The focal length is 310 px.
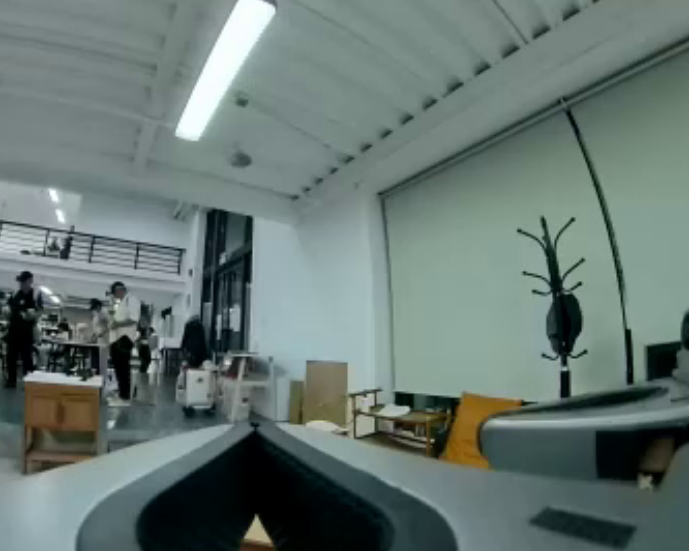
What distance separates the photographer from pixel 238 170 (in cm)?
296.1

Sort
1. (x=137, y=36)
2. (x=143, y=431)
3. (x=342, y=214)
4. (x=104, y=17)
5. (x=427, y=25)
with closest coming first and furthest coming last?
(x=104, y=17), (x=137, y=36), (x=427, y=25), (x=143, y=431), (x=342, y=214)

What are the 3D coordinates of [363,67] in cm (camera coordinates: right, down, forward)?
(18.7, -137.4, 191.5)

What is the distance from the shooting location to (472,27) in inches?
65.07

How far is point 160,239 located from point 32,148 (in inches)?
112.40

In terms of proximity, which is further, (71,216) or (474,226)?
(71,216)

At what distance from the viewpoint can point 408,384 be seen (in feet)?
8.566

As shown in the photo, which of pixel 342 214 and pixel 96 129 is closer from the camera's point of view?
pixel 96 129

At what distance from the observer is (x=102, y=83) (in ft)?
5.034

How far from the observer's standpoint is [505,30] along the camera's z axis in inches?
65.31

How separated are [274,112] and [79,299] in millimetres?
4279

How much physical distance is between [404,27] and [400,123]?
92.3 centimetres

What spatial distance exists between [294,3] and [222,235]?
420.5cm

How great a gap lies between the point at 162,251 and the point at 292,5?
4532 millimetres

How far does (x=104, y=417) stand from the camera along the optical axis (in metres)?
2.347

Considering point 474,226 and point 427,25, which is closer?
point 427,25

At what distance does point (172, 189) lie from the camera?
106.96 inches

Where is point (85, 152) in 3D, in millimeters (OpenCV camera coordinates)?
(-2288, -1171, 2104)

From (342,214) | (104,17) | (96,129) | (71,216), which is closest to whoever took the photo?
(104,17)

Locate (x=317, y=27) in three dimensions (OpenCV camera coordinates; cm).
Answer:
(-7.5, -144.1, 156.9)

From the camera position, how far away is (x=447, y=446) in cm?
186.9

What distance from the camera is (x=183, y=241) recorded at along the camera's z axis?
15.985 ft

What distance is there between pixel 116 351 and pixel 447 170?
3925mm
